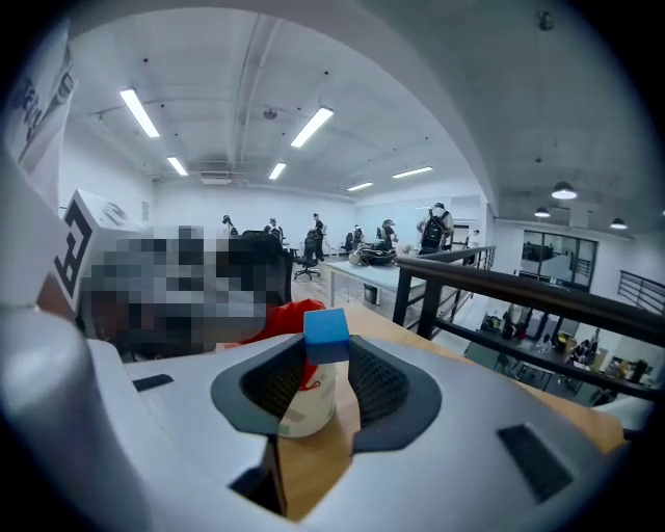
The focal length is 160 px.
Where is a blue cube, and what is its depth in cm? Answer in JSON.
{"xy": [326, 334], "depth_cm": 8.2}
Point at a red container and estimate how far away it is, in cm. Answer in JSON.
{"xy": [277, 318], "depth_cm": 31.9}
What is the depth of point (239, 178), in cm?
436.3
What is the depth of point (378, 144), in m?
3.691
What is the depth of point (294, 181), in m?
5.353
